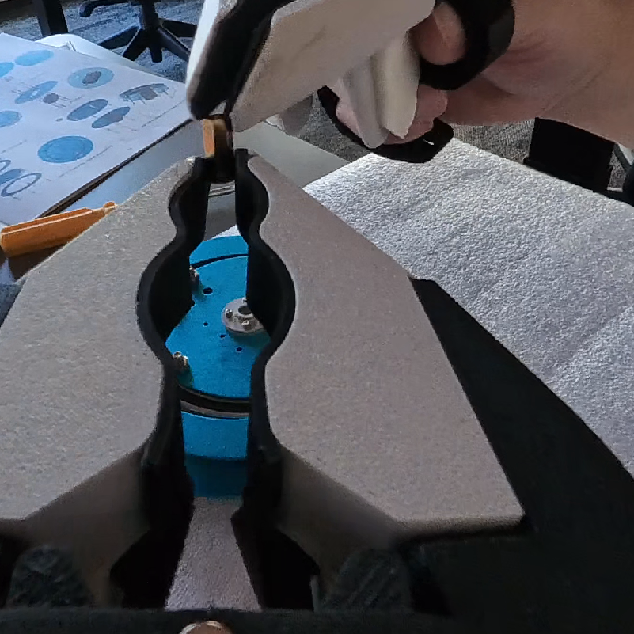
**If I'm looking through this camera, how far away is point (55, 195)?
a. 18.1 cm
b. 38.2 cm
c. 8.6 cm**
b.

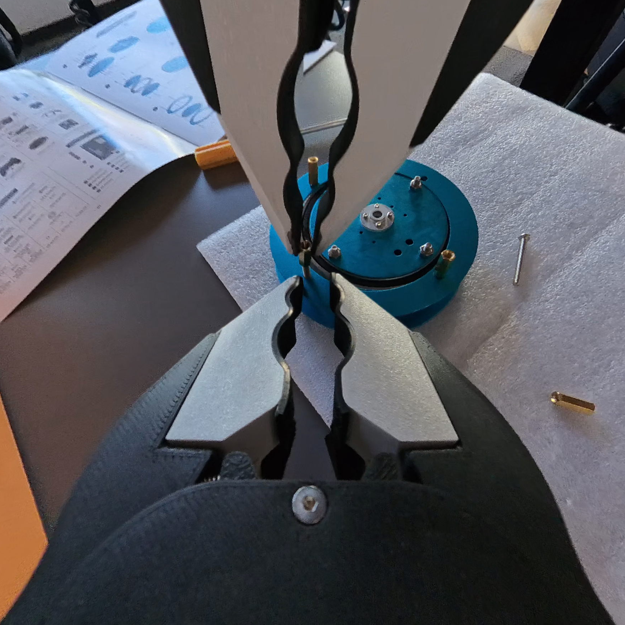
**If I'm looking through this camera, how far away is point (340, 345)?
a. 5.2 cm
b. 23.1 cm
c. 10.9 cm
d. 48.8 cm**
c.

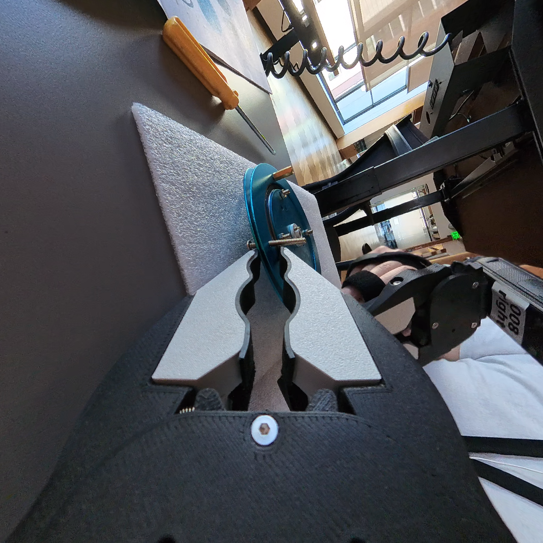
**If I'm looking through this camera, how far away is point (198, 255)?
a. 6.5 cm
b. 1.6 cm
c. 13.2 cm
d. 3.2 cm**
c.

